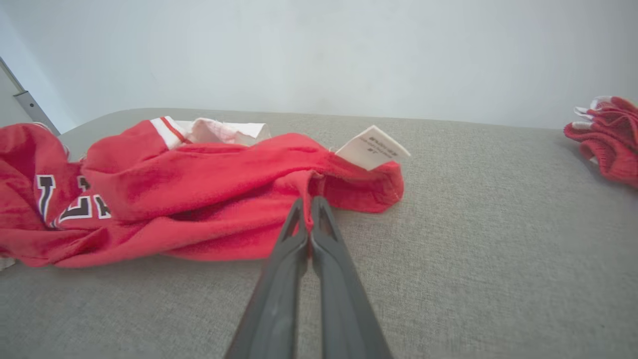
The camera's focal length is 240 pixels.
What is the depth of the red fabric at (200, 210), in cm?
17.0
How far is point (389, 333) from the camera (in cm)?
13.3
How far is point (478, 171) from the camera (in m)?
0.228
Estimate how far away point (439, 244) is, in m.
0.170
